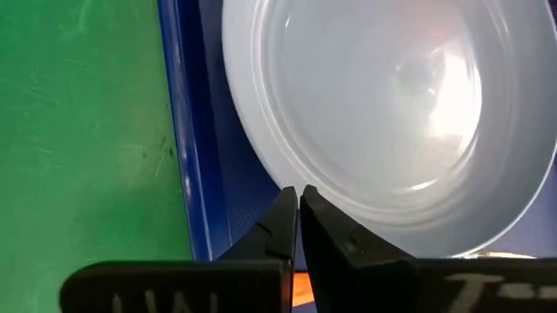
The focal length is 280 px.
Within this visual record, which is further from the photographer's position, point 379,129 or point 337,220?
point 379,129

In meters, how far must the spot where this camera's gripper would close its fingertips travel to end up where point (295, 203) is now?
0.020

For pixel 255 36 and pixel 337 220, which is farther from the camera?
pixel 255 36

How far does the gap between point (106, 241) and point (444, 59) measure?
24.7cm

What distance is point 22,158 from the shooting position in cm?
13.8

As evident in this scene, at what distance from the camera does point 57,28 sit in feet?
0.491

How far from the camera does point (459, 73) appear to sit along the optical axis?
8.27 inches

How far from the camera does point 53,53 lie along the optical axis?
0.485 feet

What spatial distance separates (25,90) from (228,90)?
0.336 ft

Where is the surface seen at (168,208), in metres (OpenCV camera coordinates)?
(-0.060, 0.029, 0.155)

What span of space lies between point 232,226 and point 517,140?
0.214m

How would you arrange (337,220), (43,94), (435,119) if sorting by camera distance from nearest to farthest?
(337,220) → (43,94) → (435,119)

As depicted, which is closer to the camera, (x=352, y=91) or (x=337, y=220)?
(x=337, y=220)

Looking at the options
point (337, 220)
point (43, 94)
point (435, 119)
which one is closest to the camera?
point (337, 220)

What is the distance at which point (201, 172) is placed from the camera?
159 millimetres

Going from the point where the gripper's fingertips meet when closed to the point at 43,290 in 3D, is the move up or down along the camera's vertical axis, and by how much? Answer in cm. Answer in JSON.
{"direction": "down", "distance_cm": 4.6}

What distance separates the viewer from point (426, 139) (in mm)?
200

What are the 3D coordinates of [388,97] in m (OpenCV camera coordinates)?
(0.076, -0.039, 0.192)

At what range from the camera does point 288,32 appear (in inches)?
6.81

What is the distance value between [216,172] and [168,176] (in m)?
0.026

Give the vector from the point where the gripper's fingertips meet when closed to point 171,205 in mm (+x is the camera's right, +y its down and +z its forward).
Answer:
(-69, 9, 47)

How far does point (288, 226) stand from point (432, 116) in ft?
0.572

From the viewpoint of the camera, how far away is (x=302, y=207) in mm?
92

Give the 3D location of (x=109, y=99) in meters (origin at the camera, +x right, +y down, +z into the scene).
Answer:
(-0.091, -0.031, 0.153)

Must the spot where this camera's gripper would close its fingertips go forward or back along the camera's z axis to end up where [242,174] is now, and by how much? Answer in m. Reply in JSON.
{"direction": "forward", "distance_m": 0.062}

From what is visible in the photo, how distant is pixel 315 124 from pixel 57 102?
14.1 centimetres

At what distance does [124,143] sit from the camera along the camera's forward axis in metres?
0.153
